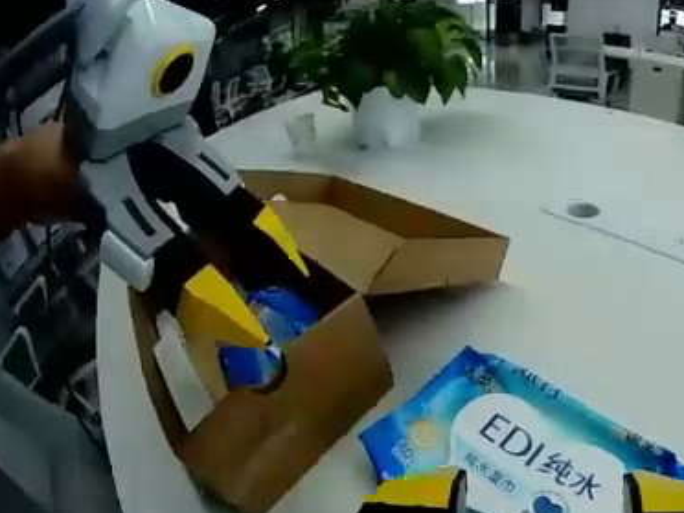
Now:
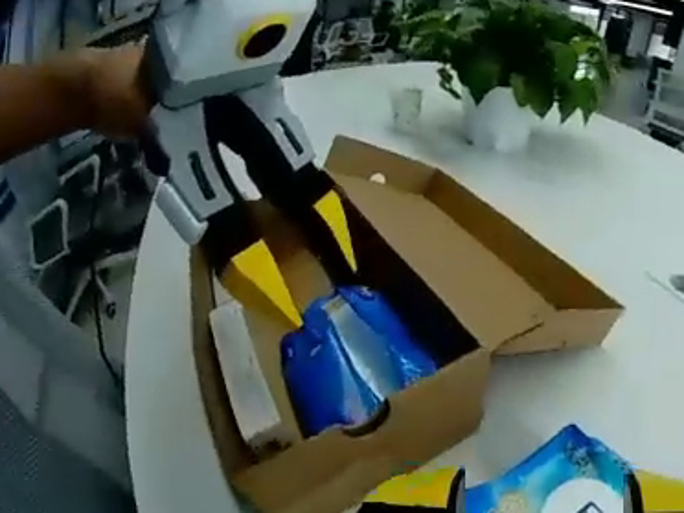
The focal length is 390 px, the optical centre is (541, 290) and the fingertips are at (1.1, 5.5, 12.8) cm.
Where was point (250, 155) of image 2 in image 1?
[178, 196]
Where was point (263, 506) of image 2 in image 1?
[219, 487]
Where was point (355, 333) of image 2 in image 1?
[273, 323]
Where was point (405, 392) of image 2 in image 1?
[293, 344]
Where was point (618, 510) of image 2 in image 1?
[527, 416]
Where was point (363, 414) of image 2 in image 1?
[270, 376]
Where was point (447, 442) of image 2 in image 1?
[364, 396]
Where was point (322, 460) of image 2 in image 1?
[244, 421]
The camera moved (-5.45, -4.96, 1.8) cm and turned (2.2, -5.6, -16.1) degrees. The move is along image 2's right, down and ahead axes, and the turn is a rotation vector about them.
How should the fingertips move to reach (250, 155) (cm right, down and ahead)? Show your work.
In image 1: (178, 196)
Lens distortion: too large to triangulate
Estimated depth ≈ 15.9 cm
Right of the camera ≈ -15.8 cm
Down from the camera ≈ -7.4 cm
From the fingertips = (right, down, depth) - fingertips = (-15.8, -7.4, 15.9) - (1.1, 5.5, 12.8) = (-16.9, -12.9, 3.1) cm
If I closed now, would that point be between the fingertips? no
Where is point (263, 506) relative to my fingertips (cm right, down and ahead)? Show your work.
In image 1: (219, 487)
Lens distortion: too large to triangulate
Estimated depth ≈ 13.5 cm
Right of the camera ≈ -13.9 cm
Down from the camera ≈ 10.8 cm
From the fingertips = (right, down, depth) - fingertips = (-13.9, 10.8, 13.5) - (1.1, 5.5, 12.8) = (-15.0, 5.3, 0.7) cm
If I closed now, would that point be between the fingertips? no
